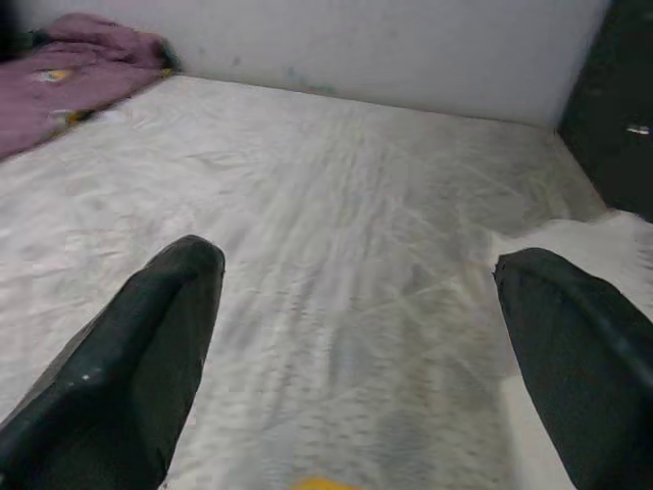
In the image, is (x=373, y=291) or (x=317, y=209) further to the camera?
(x=317, y=209)

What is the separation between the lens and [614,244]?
54.4cm

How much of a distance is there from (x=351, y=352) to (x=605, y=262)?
33.8 cm

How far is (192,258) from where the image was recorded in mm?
84

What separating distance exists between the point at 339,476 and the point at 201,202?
1.850 ft

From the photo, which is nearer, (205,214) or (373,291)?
(373,291)

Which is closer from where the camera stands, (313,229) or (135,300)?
(135,300)

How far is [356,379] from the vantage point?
53.0cm

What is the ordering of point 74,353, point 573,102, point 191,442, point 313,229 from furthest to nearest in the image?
point 573,102
point 313,229
point 191,442
point 74,353

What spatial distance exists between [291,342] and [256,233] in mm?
253

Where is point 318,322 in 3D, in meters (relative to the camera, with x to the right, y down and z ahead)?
(-0.013, 0.117, 0.599)

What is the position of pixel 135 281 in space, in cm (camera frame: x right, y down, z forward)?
(-3.4, 0.7, 7.2)

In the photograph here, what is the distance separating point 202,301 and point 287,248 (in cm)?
64.0

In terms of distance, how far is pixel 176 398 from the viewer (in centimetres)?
7.5

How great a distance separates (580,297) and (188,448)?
1.537 ft

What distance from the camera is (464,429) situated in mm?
490

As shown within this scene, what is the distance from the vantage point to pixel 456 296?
0.667 meters

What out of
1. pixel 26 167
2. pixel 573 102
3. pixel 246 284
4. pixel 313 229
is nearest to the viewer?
pixel 246 284

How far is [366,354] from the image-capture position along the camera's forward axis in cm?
56.0

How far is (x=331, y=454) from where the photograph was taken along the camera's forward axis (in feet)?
1.479

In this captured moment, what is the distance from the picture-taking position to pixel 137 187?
0.848 meters

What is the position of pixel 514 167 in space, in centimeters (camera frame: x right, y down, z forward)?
(46.7, -18.1, 104.1)

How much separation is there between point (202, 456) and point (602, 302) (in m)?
0.462
